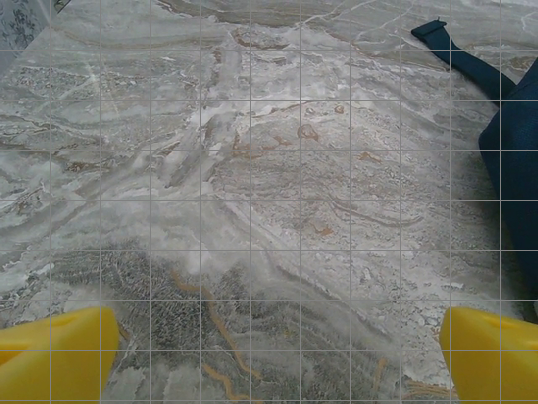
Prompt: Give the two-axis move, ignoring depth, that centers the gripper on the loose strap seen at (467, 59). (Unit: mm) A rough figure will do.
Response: Right by 158 mm; up by 59 mm

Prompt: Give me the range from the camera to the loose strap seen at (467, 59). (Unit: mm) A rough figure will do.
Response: 265 mm

